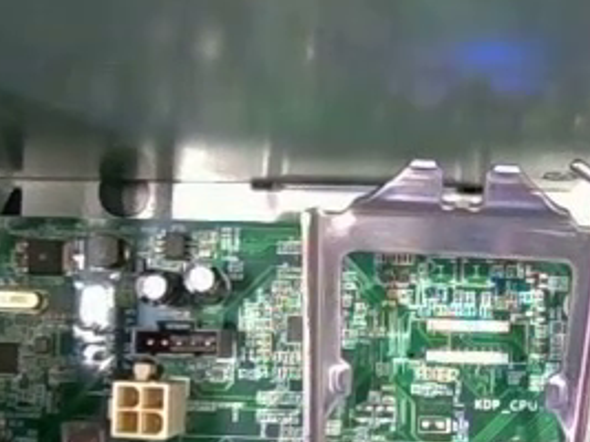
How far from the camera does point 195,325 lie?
0.16 metres

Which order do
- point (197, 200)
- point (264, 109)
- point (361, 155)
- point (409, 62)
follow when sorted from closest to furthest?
point (409, 62)
point (264, 109)
point (361, 155)
point (197, 200)

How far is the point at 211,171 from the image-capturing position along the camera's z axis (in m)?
0.16

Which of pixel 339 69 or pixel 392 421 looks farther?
pixel 392 421

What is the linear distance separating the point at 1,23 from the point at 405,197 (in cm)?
6.5

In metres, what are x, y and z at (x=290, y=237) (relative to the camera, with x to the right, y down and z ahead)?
(-0.001, 0.003, 0.164)

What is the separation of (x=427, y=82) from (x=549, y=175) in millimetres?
53

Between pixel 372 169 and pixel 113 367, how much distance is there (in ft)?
0.20

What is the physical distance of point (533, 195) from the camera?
133 mm

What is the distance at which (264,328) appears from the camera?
0.16 metres

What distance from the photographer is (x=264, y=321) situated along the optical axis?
16.2cm

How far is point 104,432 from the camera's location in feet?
0.53

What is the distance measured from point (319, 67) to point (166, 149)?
52 mm

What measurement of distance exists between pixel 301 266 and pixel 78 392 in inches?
1.88

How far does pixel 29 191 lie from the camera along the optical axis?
17.8 cm

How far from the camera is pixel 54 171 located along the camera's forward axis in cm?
17.0

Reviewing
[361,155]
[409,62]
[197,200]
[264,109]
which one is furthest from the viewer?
[197,200]

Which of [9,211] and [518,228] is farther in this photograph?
[9,211]

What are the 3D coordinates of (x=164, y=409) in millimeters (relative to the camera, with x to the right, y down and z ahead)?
(-22, 33, 151)

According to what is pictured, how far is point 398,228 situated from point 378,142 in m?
0.01

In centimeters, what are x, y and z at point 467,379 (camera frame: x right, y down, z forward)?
(3.1, 2.9, 15.5)

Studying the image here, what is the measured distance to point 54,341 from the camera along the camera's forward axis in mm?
167

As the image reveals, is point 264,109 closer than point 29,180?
Yes
